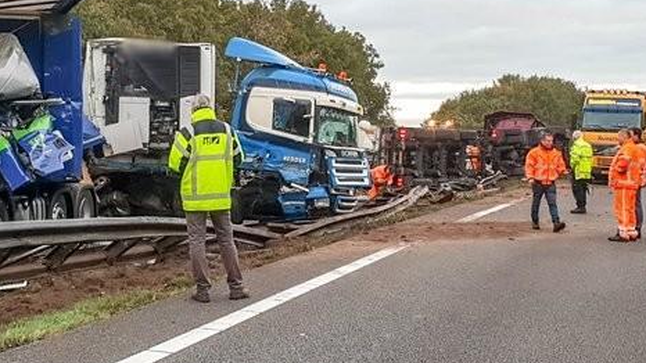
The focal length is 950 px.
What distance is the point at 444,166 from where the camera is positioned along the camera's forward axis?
97.3ft

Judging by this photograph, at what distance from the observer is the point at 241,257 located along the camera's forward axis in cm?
1105

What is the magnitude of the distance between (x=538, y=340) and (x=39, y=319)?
3615 mm

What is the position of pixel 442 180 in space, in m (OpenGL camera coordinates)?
(3.49, 0.02, -27.80)

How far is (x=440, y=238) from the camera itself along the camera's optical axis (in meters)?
13.3

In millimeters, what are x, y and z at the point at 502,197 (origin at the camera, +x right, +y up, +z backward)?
(4514, -399, -24089)

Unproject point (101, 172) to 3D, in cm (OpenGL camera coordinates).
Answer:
(-348, 14, -1485)

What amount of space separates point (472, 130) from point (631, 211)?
18.4 m

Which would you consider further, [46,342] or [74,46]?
[74,46]

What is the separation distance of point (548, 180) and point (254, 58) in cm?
550

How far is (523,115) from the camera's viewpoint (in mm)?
34560

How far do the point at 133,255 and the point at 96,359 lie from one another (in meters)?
4.63

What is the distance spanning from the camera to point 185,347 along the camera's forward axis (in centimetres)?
610

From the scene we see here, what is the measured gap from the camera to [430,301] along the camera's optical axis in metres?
8.08

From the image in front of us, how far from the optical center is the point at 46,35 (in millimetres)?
11611

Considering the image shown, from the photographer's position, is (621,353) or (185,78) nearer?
(621,353)

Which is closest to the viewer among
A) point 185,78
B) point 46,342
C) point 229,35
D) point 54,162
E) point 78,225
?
point 46,342

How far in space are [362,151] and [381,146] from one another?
8.35 metres

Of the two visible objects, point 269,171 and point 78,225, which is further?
point 269,171

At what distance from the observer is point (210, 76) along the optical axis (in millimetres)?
15151

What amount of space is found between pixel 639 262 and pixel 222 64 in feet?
76.9

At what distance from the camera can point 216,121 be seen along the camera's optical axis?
7976mm

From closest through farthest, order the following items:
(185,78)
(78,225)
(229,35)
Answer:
1. (78,225)
2. (185,78)
3. (229,35)
